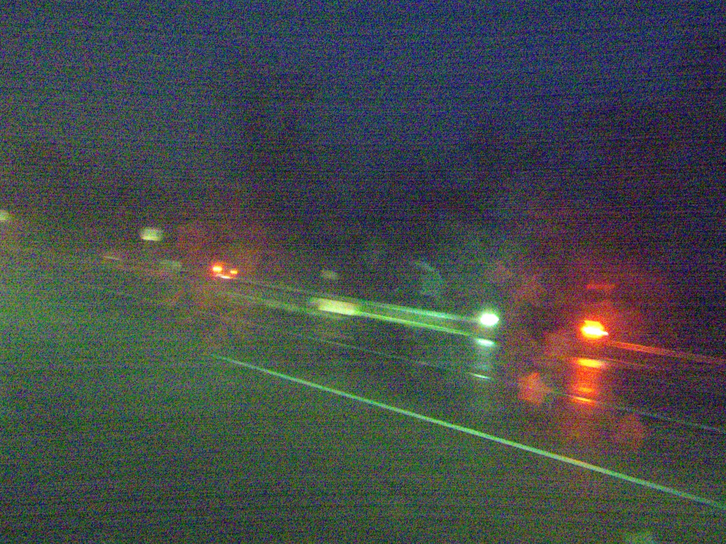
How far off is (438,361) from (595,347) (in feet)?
36.3

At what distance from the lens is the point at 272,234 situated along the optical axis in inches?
2182

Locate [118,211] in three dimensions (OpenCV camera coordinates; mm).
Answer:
(-14264, -3395, 26455)

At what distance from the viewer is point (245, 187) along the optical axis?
53033 mm

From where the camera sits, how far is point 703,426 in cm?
689

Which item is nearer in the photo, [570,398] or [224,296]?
[570,398]

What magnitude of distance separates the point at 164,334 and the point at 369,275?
8.07 meters

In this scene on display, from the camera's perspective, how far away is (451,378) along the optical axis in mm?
8325

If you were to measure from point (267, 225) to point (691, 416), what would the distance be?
51492 mm

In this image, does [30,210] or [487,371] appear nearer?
[487,371]

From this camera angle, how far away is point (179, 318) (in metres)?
11.2

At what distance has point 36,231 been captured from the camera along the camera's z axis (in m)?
31.4

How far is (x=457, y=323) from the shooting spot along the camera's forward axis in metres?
28.6

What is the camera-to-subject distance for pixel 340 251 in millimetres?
37546

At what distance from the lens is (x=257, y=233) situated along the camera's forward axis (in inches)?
2142

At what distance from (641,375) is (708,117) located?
42.0 ft

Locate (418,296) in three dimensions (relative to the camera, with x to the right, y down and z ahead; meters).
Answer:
(5.27, 2.24, 42.45)

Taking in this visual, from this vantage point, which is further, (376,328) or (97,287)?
(97,287)

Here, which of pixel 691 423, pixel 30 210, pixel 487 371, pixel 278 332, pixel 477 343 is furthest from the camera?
pixel 30 210

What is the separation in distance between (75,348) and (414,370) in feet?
18.8

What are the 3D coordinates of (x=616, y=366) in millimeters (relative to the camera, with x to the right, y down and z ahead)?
(7056, 2530, 12278)

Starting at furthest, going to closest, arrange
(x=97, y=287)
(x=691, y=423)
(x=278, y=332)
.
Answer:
(x=97, y=287) > (x=278, y=332) > (x=691, y=423)

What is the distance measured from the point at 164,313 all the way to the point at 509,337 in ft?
46.6
